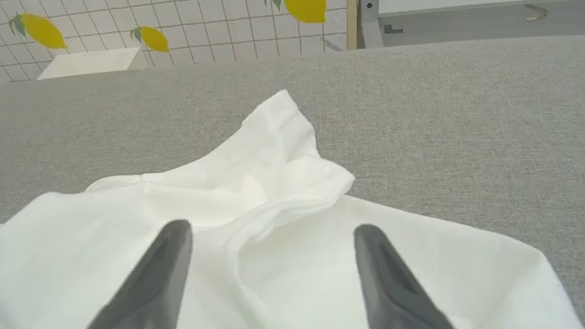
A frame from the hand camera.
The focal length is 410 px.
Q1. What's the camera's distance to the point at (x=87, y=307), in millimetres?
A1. 175

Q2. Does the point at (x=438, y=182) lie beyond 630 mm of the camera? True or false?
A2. False

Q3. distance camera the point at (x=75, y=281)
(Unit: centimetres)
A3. 17.9

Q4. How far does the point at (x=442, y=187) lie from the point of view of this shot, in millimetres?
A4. 250

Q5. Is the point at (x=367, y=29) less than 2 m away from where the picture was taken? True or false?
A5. True

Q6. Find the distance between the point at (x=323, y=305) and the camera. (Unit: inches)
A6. 7.2

